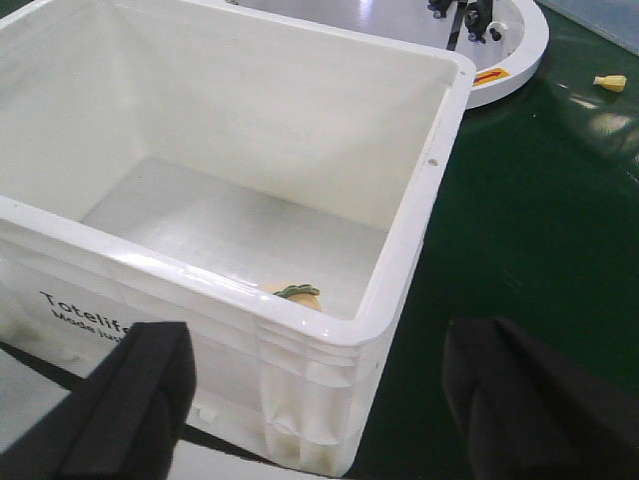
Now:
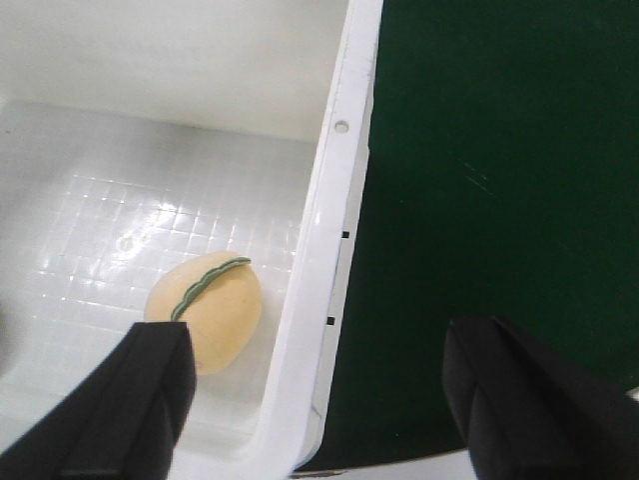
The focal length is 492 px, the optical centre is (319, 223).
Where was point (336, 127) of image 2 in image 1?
[429, 162]
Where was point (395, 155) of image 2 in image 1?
[445, 251]
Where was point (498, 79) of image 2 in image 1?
[535, 213]
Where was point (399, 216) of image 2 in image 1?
[443, 297]
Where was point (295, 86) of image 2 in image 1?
[376, 178]
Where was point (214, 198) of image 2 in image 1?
[289, 255]
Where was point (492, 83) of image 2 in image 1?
[530, 215]
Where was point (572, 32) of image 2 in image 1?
[599, 192]
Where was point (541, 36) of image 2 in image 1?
[573, 190]
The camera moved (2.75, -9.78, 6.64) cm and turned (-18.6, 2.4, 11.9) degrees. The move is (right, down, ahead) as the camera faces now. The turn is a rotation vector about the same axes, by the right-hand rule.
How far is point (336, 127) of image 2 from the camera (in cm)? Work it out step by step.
Same point in image 1: (429, 162)
Lens distortion: small
Corrected for the turn = (429, 162) rotated by (18.6, -2.4, -11.9) degrees = (384, -34)
Shift in y = -34 - 127 = -161 px
Pixels from centre = -34 - 223 = -257 px
Depth = (focal length × move down - pixels from centre × move ahead) / shift = (492 × (-9.78) - (-257) × 6.64) / (-161) = (-4811.76 - (-1706.48)) / (-161) = -3105.28 / (-161) = 19.3 cm
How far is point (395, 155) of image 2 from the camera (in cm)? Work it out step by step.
Same point in image 1: (445, 251)
Lens distortion: small
Corrected for the turn = (445, 251) rotated by (18.6, -2.4, -11.9) degrees = (414, 64)
Shift in y = 64 - 155 = -91 px
Pixels from centre = 64 - 223 = -159 px
Depth = (focal length × move down - pixels from centre × move ahead) / shift = (492 × (-9.78) - (-159) × 6.64) / (-91) = (-4811.76 - (-1055.76)) / (-91) = -3756 / (-91) = 41.3 cm
